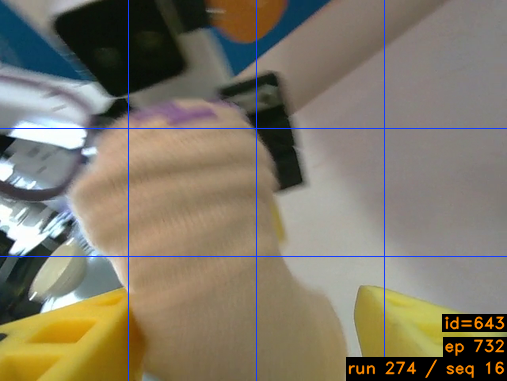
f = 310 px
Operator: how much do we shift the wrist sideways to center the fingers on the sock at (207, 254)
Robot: left by 0.012 m
